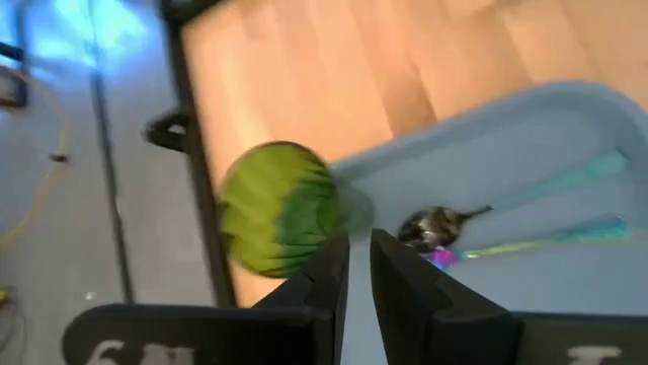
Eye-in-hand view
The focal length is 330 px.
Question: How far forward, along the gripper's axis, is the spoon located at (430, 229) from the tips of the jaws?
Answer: 210 millimeters

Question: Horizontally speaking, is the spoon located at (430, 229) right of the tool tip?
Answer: yes

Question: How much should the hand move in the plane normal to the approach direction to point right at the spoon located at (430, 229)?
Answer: right 98 millimeters and down 105 millimeters

